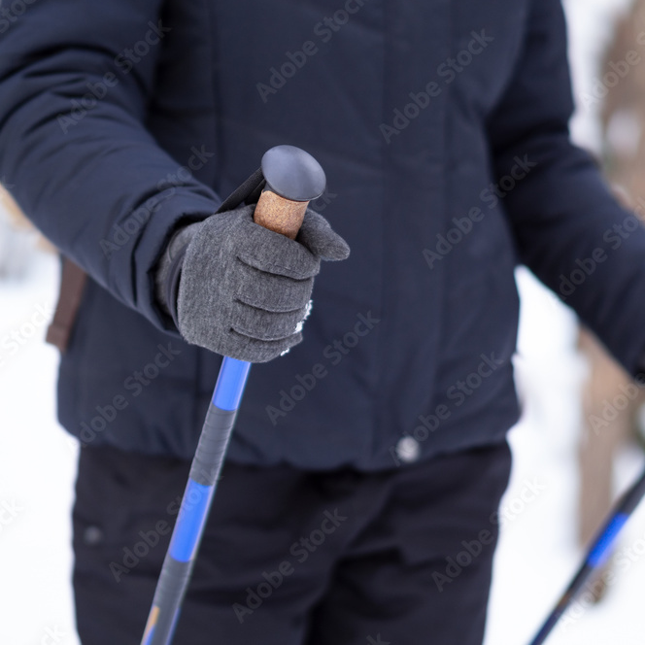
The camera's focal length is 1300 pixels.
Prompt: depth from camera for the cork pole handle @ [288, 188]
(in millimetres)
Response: around 850 millimetres

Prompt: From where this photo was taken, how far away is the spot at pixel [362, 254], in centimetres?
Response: around 112.3 centimetres

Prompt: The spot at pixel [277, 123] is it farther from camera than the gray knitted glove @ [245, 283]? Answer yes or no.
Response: yes

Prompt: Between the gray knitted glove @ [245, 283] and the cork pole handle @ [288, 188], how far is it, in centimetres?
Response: around 7.2 centimetres

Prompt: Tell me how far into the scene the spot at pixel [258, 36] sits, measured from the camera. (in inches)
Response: around 42.7 inches

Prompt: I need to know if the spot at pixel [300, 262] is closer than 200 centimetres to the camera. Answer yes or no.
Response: yes

